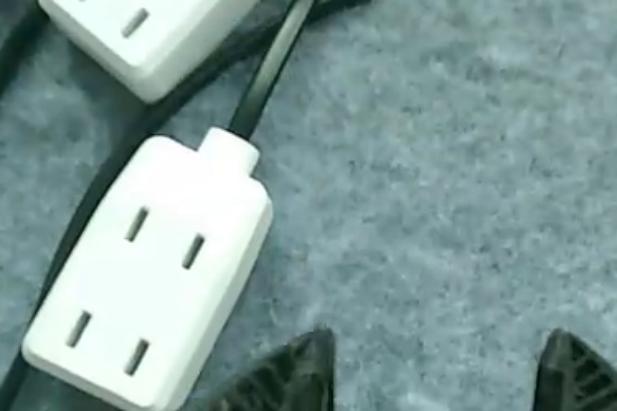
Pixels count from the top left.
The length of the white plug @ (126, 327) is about 5.7 centimeters.
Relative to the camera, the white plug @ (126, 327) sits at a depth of 13.8 centimeters.
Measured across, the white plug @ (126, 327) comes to 3.1 centimeters.
